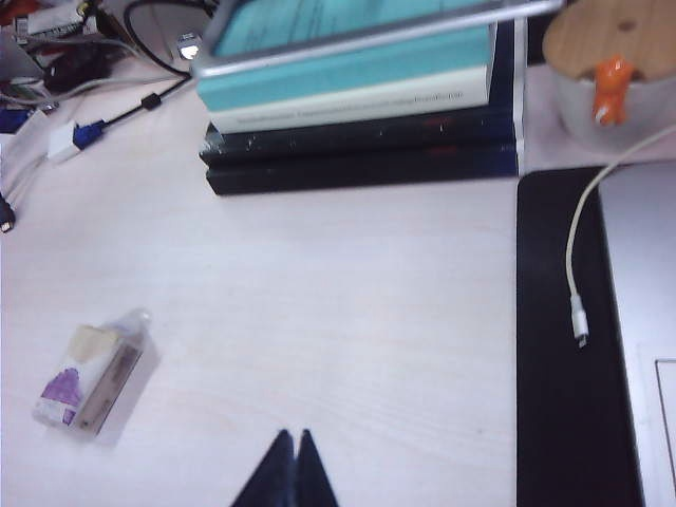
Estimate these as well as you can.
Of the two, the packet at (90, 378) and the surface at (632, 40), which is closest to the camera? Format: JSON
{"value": "surface at (632, 40)"}

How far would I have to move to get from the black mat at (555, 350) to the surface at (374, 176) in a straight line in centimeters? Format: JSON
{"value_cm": 20.7}

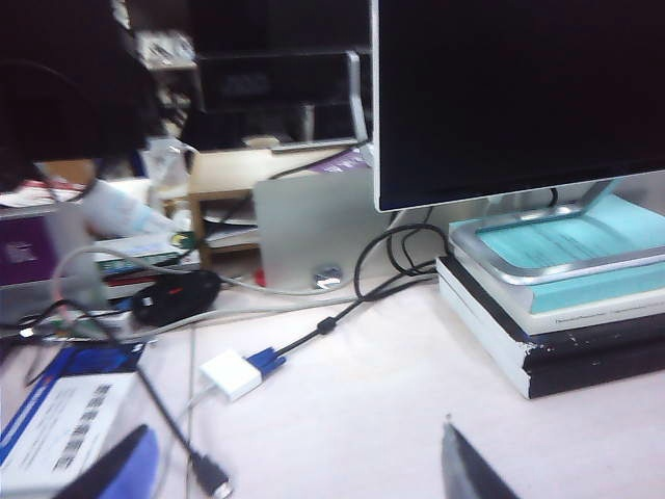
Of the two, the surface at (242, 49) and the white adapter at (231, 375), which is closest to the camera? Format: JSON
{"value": "white adapter at (231, 375)"}

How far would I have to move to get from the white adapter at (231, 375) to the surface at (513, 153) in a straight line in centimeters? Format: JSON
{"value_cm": 36.1}

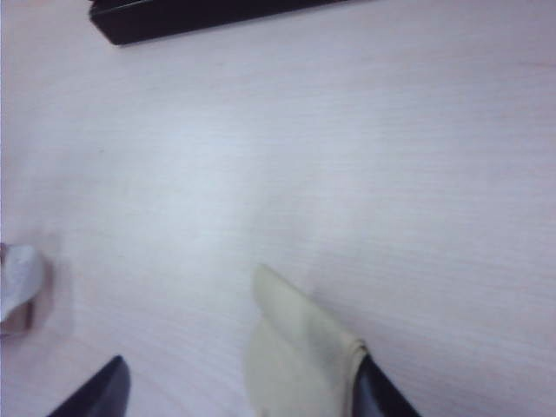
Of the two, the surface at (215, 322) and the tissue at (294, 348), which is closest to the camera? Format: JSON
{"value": "tissue at (294, 348)"}

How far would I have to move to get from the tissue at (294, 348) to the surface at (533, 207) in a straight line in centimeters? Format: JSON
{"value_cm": 10.3}

